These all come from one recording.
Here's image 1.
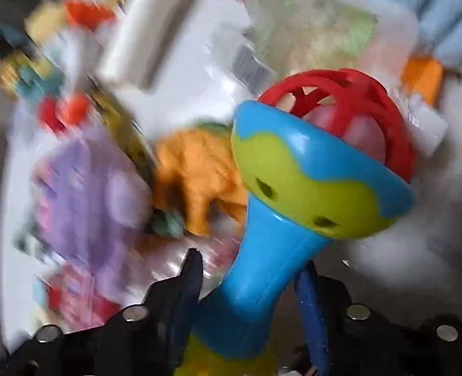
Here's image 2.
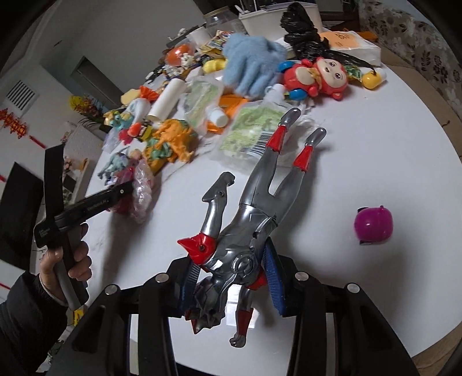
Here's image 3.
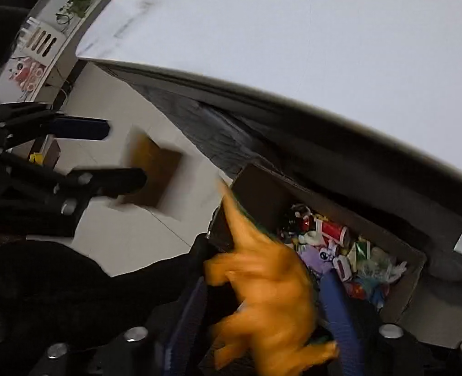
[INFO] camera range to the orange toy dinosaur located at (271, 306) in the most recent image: 11 centimeters
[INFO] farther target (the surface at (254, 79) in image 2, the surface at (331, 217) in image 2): the surface at (254, 79) in image 2
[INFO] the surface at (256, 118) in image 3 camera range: 22 centimeters
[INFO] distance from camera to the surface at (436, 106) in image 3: 11 centimeters
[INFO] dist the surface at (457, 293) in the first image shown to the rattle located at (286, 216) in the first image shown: 9 centimeters
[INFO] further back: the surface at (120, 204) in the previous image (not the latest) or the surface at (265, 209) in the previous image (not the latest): the surface at (120, 204) in the previous image (not the latest)
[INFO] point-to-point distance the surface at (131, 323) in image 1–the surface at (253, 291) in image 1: 4 centimeters
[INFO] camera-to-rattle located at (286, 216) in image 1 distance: 7 centimeters
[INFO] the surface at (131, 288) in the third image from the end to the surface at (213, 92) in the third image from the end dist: 12 centimeters
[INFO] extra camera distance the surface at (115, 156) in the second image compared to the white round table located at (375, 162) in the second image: 15 centimeters
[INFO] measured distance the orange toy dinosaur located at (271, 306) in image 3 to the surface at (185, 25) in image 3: 24 centimeters
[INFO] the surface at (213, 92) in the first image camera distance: 18 centimeters
